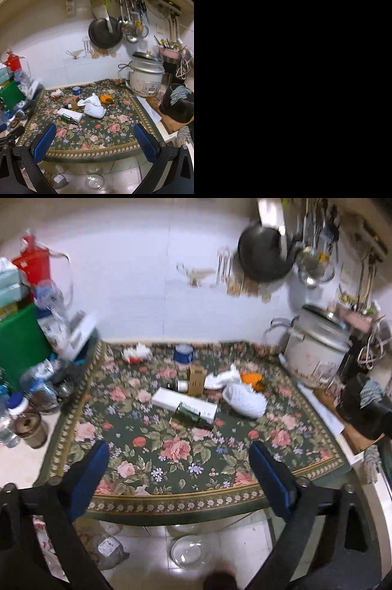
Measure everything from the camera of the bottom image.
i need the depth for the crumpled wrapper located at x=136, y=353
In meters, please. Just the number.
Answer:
0.558
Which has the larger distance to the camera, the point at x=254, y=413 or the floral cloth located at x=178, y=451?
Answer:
point at x=254, y=413
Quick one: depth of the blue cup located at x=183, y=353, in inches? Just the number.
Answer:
23.8
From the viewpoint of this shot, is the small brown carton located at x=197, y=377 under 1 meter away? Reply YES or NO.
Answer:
YES
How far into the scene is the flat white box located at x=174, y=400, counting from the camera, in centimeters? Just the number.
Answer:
45.3
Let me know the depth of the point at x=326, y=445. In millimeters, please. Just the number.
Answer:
418
